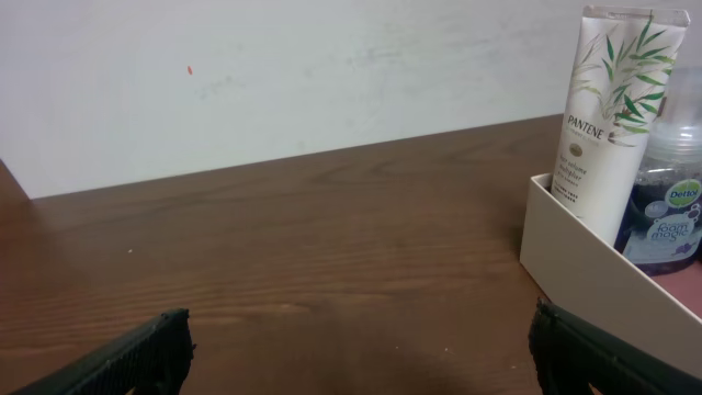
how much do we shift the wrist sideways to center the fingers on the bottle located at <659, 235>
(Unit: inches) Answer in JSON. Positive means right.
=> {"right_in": 9.4}
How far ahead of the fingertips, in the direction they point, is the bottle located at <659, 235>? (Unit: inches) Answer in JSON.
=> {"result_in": 6.5}
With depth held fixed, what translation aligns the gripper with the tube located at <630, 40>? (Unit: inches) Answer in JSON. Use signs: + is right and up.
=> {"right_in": 6.1, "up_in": 2.6}
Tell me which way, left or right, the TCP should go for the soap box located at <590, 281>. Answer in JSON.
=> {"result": "right"}
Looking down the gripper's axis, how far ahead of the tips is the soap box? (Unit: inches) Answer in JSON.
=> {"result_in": 4.5}
